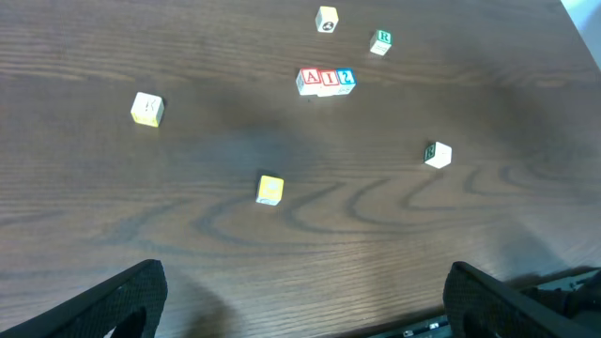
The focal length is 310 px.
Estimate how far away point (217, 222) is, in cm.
39.7
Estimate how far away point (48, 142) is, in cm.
37.3
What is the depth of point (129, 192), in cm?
38.0
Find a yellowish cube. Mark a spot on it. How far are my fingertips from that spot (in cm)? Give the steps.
Where the fingertips would meet: pixel (299, 277), depth ≈ 9.5 cm
Yellowish cube: pixel (269, 183), depth ≈ 40.1 cm
Ahead = object depth - fingertip depth = 40.1 - 9.5 = 30.6 cm
Right of the fingertips ≈ -4.2 cm
Down from the fingertips ≈ -1.5 cm
Straight-line distance = sqrt(ahead^2 + right^2 + down^2) = sqrt(30.6^2 + (-4.2)^2 + (-1.5)^2) = 30.9 cm
